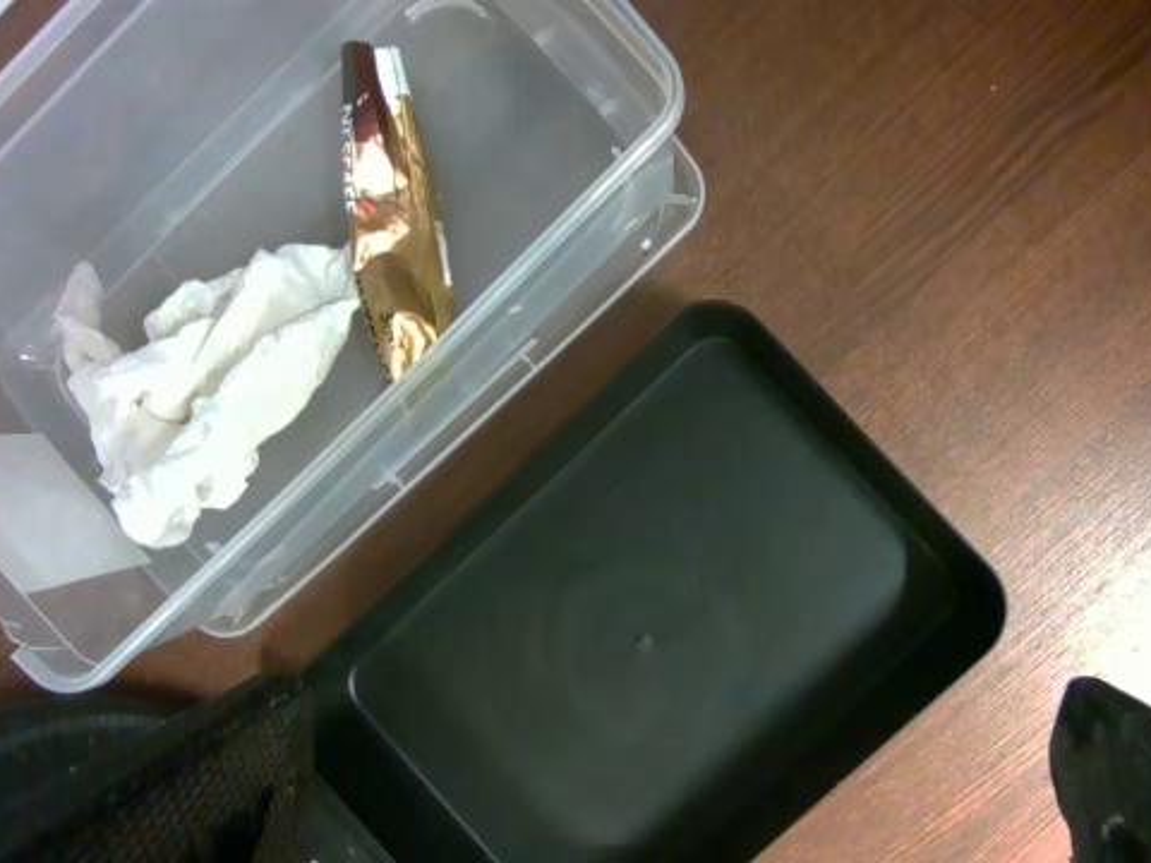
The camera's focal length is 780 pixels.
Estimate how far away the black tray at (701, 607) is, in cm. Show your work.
Real size: about 20.2 cm
Opposite edges: (492, 498), (791, 818)
Size in pixels = sqrt((791 - 492)^2 + (818 - 498)^2) = 438 px
Depth = focal length * real size / size in pixels = 780 * 20.2 / 438 = 36.0 cm
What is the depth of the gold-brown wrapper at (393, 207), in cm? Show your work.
Real size: about 4.0 cm
Opposite edges: (348, 216), (436, 200)
Size in pixels = sqrt((436 - 348)^2 + (216 - 200)^2) = 89 px
Depth = focal length * real size / size in pixels = 780 * 4.0 / 89 = 35.1 cm
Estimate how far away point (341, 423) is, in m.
0.375
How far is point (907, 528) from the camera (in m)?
0.355
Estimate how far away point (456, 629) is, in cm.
36.9
